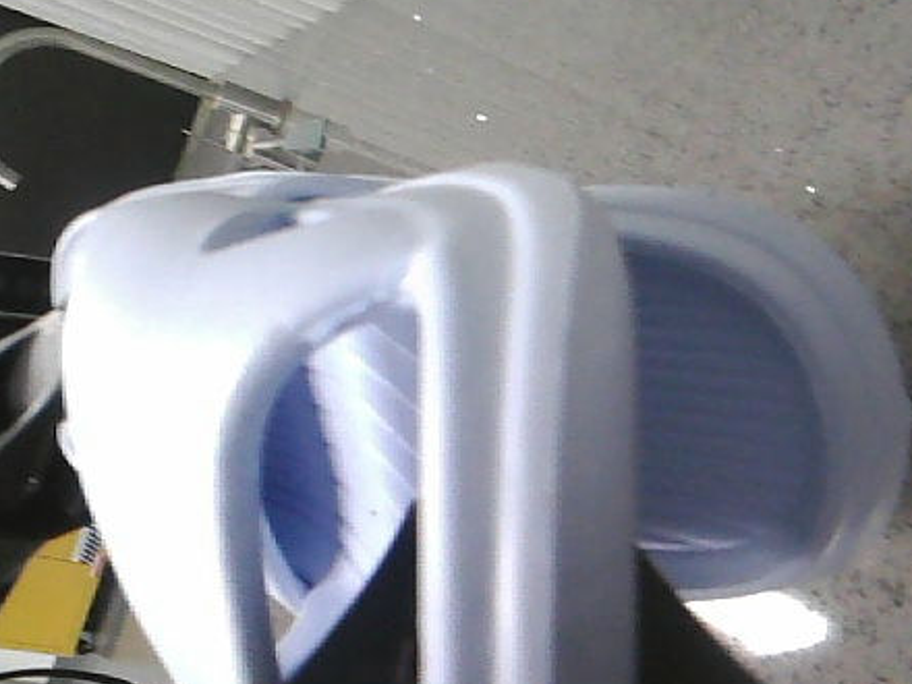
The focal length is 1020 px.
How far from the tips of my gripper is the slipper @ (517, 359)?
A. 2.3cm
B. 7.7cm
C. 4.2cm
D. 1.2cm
C
